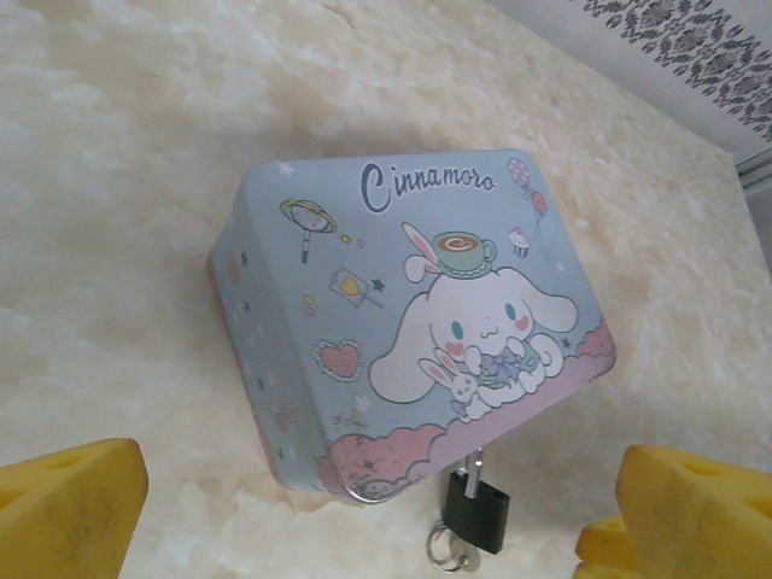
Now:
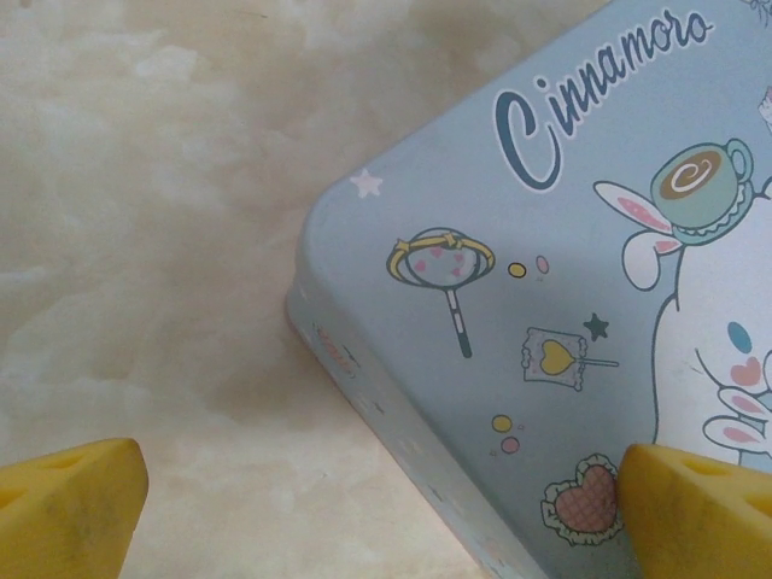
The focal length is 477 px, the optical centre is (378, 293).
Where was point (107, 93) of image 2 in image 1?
[25, 106]
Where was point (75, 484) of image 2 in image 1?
on the gripper
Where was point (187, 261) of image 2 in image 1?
[75, 231]
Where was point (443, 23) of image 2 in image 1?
[289, 103]
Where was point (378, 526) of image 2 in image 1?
[202, 434]
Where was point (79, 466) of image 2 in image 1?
on the gripper
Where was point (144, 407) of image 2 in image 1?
[24, 329]
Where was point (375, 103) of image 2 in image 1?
[233, 146]
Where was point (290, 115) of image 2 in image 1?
[168, 144]
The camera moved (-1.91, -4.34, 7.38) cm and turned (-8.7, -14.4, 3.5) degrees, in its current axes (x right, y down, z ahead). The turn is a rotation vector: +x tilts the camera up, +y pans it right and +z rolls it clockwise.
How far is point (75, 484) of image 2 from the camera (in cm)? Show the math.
Same point in image 1: it moves with the camera, so can't triangulate
Estimated depth ≈ 7.4 cm
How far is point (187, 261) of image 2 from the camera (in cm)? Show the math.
Same point in image 1: (75, 231)
Lens distortion: small
With the camera's turn undone = (75, 231) rotated by (8.7, 14.4, -3.5) degrees = (212, 180)
Disparity in y = 180 − 261 = -81 px
Pixels from centre = 180 − 293 = -113 px
Depth = (focal length × move down − pixels from centre × move ahead) / disparity = (477 × (-4.34) − (-113) × 7.38) / (-81) = (-2070.18 − (-833.94)) / (-81) = -1236.24 / (-81) = 15.3 cm
